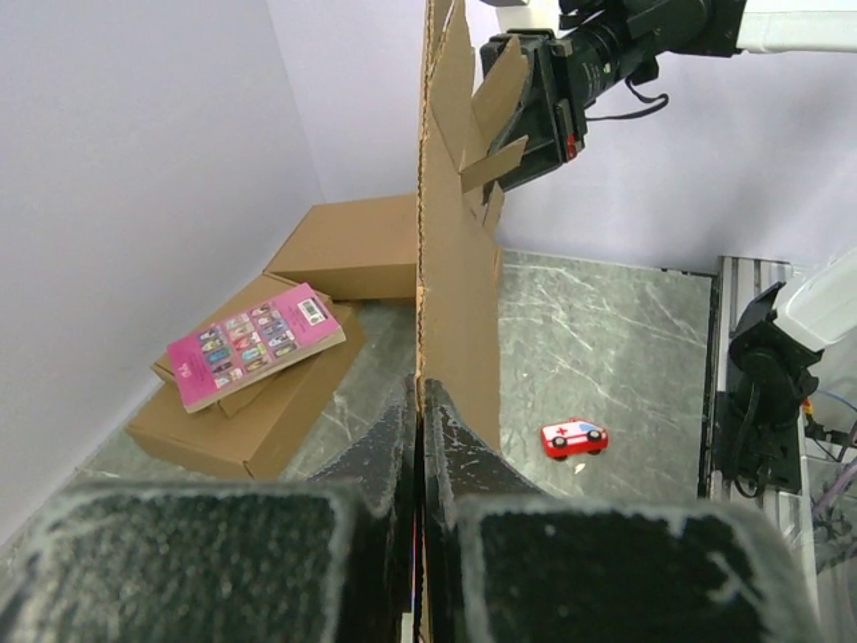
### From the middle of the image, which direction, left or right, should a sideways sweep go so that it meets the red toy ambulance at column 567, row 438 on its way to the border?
Right

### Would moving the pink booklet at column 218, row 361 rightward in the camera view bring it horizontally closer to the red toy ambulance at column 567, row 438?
Yes

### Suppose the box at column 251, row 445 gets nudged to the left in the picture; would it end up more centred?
No

